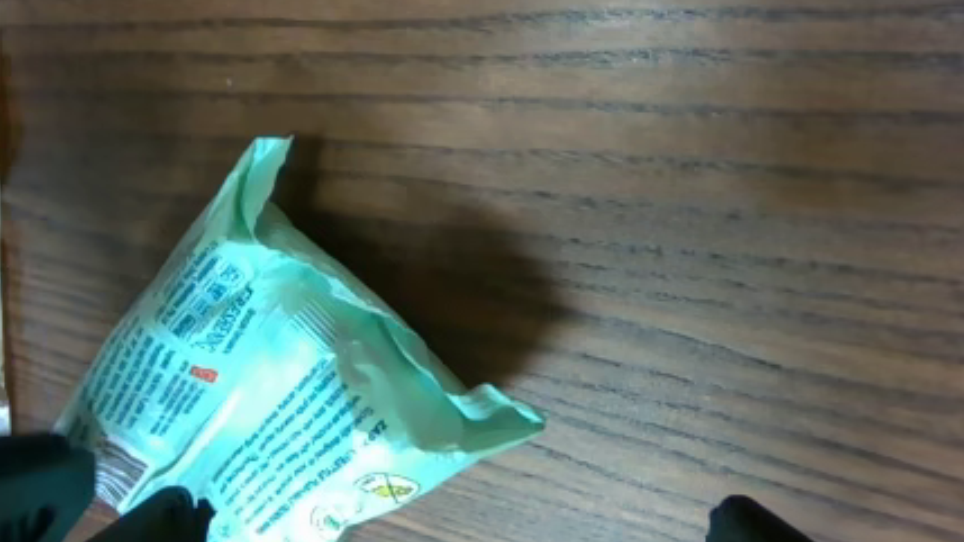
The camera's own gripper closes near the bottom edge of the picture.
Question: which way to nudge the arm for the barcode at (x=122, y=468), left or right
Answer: left

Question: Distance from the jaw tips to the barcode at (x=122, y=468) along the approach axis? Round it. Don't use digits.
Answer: seven centimetres

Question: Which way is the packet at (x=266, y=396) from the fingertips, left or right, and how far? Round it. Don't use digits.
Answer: left: four centimetres

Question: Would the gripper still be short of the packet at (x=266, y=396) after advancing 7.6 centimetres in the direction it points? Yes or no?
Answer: no

